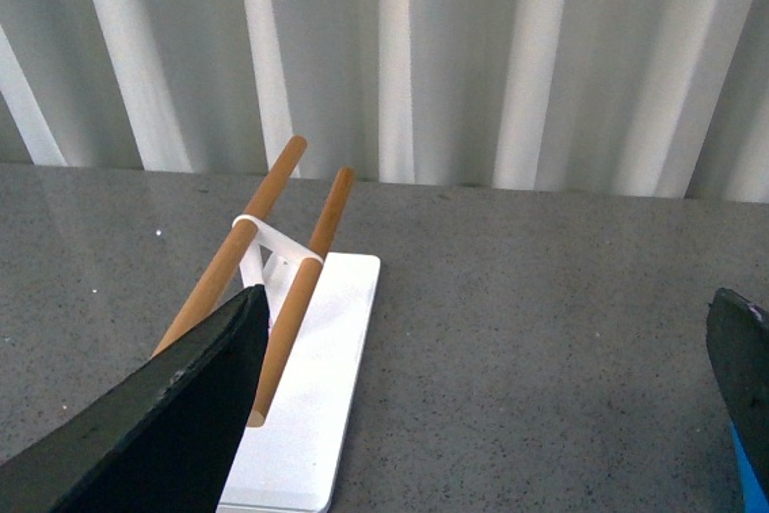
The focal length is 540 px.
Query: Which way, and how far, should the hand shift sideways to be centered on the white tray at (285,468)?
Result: left: 0.107 m
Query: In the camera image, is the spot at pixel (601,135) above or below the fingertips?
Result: above
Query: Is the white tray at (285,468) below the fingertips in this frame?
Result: yes
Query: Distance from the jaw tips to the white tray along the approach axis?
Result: roughly 0.142 m
